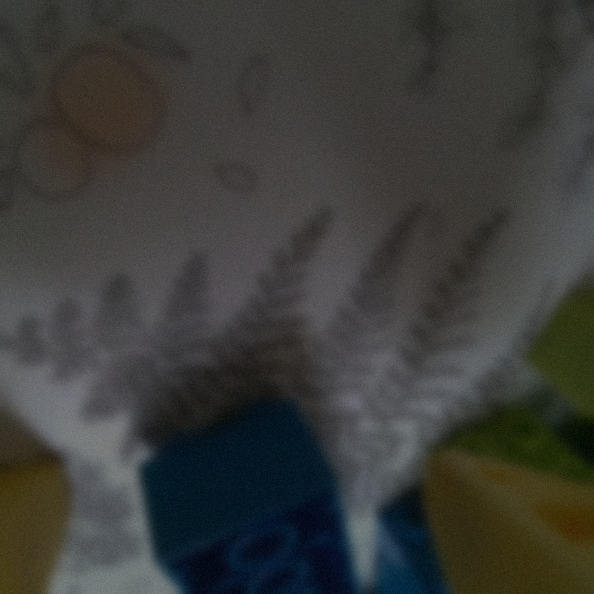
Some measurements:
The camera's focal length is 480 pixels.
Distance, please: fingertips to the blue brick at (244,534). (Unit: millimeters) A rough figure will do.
13 mm

